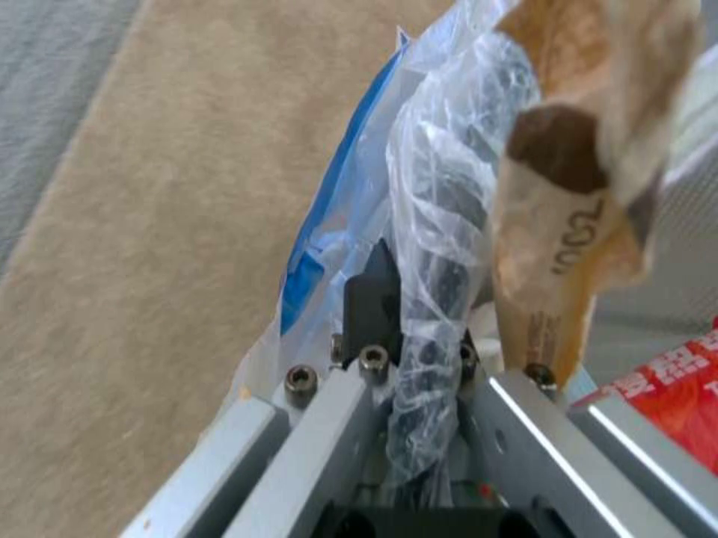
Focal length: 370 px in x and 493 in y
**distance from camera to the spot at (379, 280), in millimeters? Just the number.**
126

